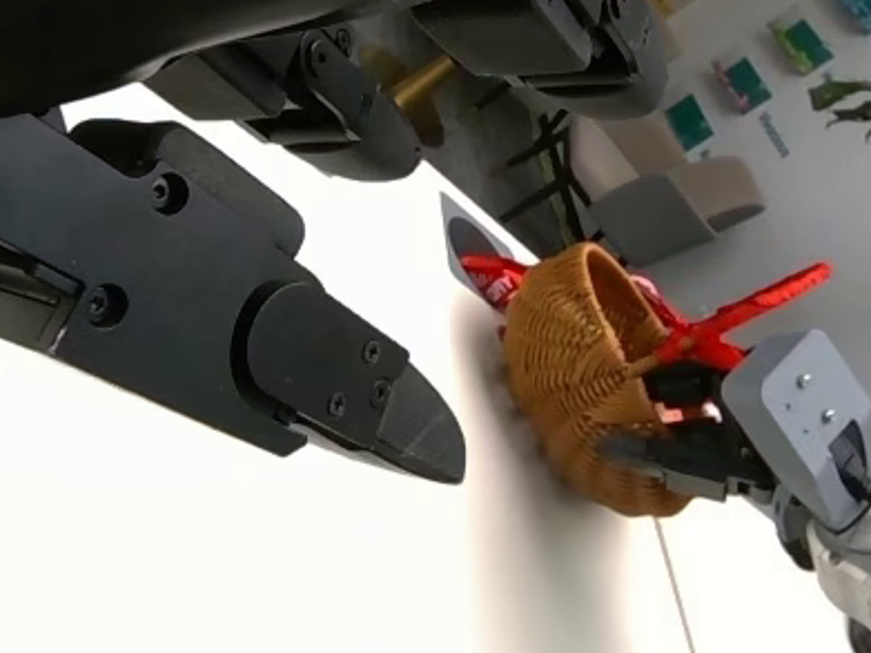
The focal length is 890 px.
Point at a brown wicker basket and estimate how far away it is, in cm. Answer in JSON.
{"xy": [582, 322], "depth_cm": 56.9}
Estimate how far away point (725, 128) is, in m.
3.57
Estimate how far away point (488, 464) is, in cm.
52.2
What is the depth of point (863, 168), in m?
3.08
